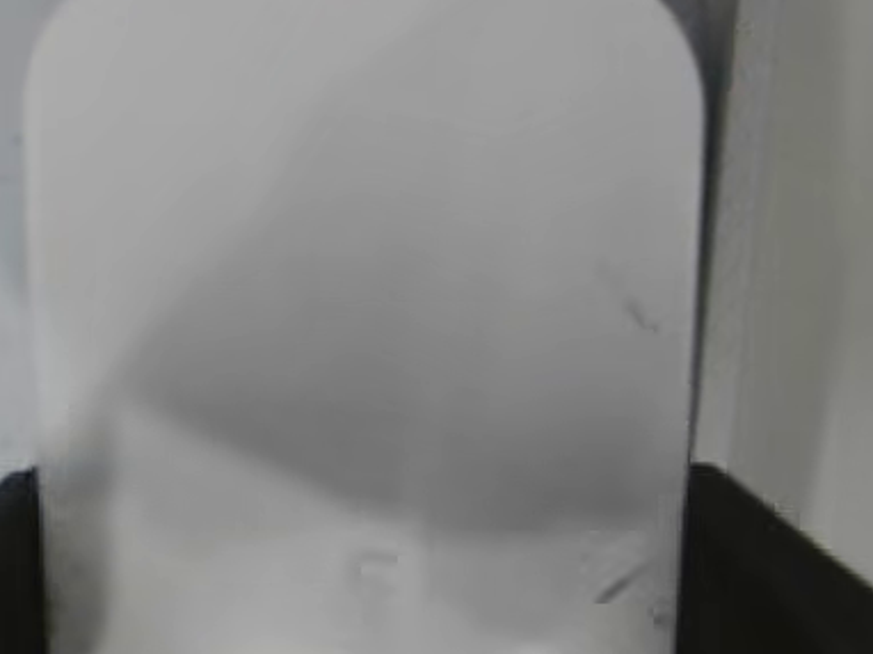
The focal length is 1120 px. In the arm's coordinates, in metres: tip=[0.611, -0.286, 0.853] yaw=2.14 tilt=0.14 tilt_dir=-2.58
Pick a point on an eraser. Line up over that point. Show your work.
Eraser: pixel (364, 417)
Spot straight below the gripper: (355, 541)
Offset right in the image ≈ 0.000 m
Offset up in the image ≈ 0.020 m
Image right, in the arm's axes = (cos(yaw), sin(yaw)) = (cos(2.14), sin(2.14)) = (-0.539, 0.842)
Image up, in the arm's axes = (-sin(yaw), cos(yaw)) = (-0.842, -0.539)
Move = offset right · image right + offset up · image up = 0.000 · (-0.539, 0.842) + 0.020 · (-0.842, -0.539) = (-0.017, -0.011) m
New position = tip + move = (0.611, -0.286) + (-0.017, -0.011) = (0.594, -0.297) m
Distance to move = √((-0.017)² + (-0.011)²) = 0.02025 m
Lined up to begin with (within 0.02 m)? 0.02025 ≥ 0.02, so no
